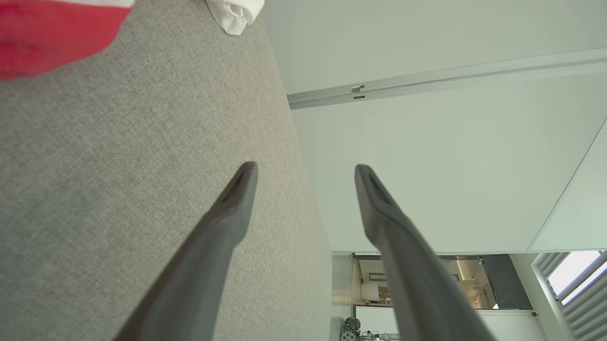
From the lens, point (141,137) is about 12.6 centimeters away.
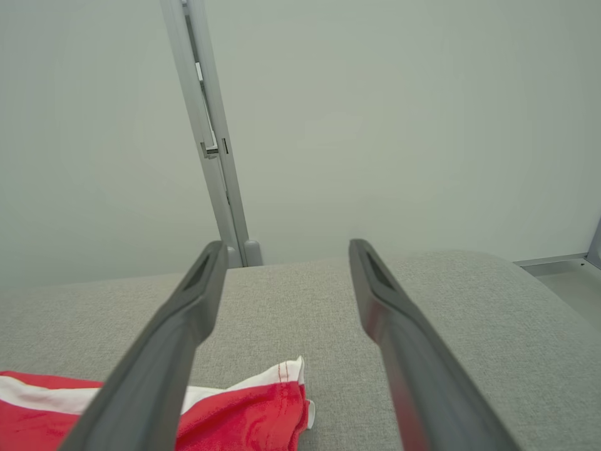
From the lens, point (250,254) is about 76.1 centimeters away.
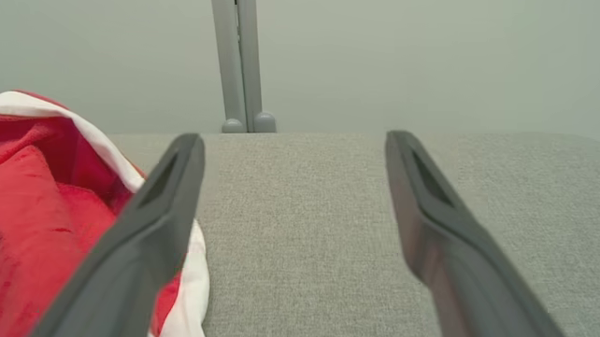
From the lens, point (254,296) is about 28.5 centimeters away.
